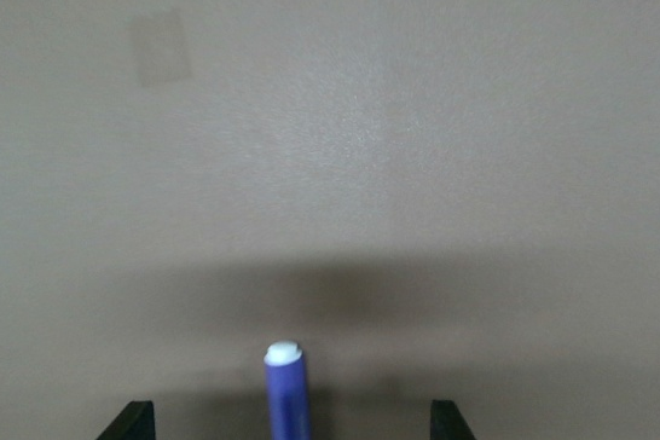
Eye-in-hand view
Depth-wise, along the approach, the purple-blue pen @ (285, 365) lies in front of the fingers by 0.03 meters.
